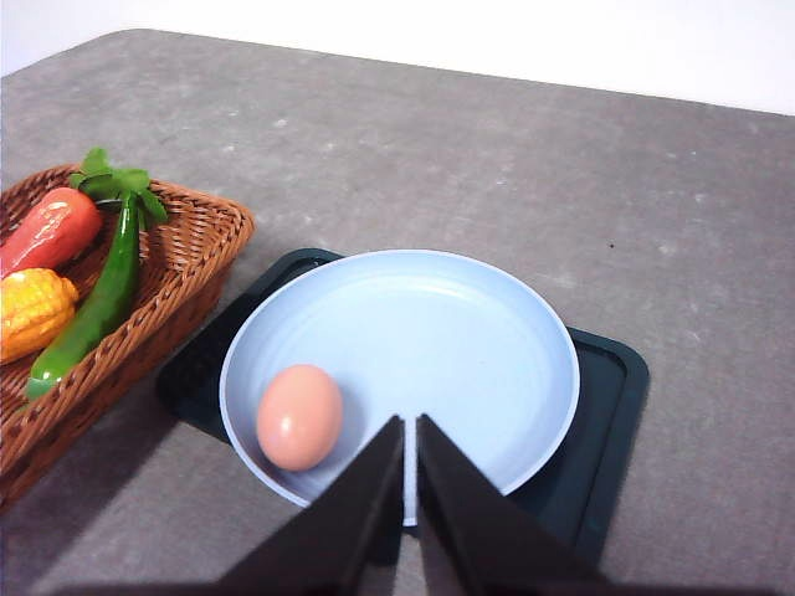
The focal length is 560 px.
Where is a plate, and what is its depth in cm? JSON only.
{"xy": [417, 332], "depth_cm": 36.3}
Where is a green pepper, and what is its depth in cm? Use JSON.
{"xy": [106, 307], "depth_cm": 34.7}
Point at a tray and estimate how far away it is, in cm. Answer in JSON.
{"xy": [573, 493], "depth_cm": 28.4}
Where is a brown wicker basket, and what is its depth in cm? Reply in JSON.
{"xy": [196, 235], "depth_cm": 39.9}
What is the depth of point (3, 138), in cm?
61.2
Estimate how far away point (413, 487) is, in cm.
10.8
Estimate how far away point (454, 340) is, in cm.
35.6
